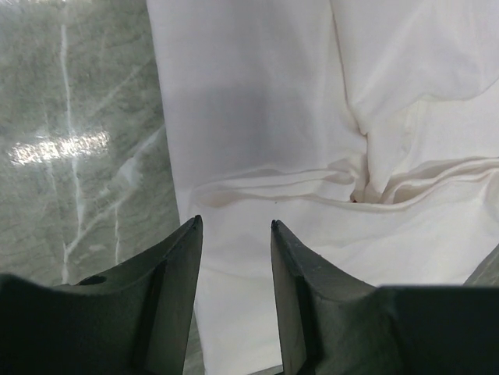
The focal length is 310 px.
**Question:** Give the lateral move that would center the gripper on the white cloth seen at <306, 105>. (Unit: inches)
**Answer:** Right by 1.5 inches

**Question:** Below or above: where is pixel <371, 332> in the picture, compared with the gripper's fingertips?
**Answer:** Below

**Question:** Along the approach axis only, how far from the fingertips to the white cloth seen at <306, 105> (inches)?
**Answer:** 2.9 inches

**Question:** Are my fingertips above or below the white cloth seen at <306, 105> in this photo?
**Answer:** Below

